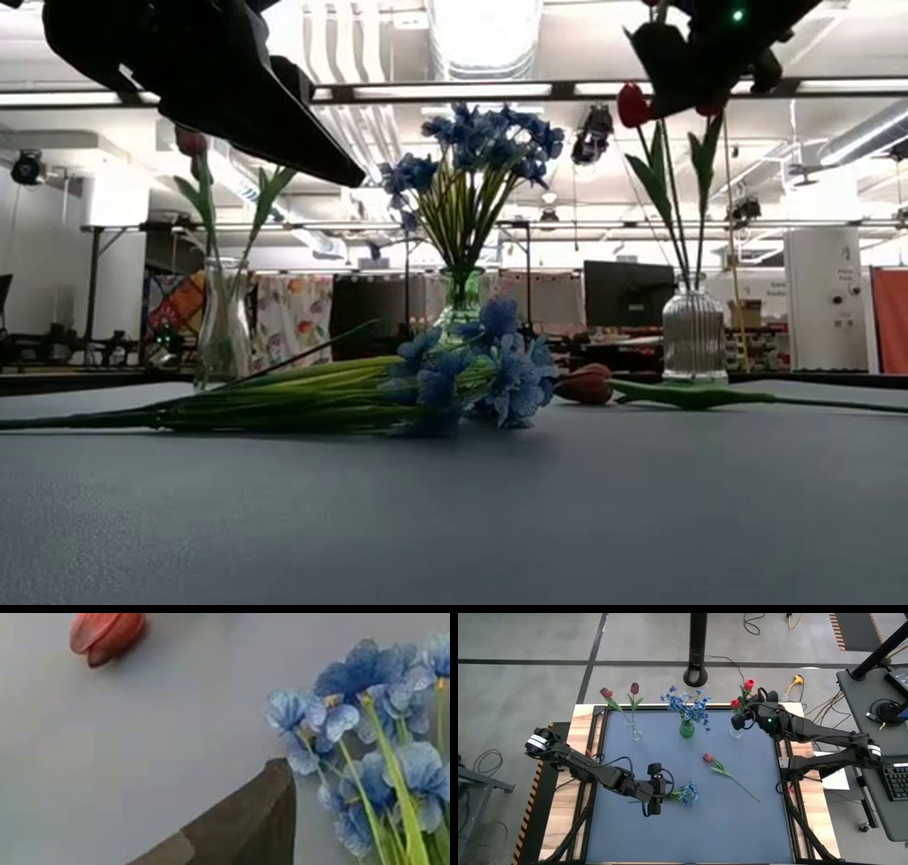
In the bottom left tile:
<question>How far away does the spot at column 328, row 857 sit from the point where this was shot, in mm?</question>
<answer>It's about 235 mm away.</answer>
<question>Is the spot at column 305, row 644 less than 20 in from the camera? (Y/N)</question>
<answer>Y</answer>
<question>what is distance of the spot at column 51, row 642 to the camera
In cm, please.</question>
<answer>Somewhere near 36.6 cm.</answer>
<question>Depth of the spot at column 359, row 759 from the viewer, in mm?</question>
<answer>Its depth is about 236 mm.</answer>
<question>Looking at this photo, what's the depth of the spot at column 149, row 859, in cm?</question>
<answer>7.1 cm, roughly.</answer>
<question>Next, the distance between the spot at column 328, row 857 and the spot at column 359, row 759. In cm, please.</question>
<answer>That's roughly 4.4 cm.</answer>
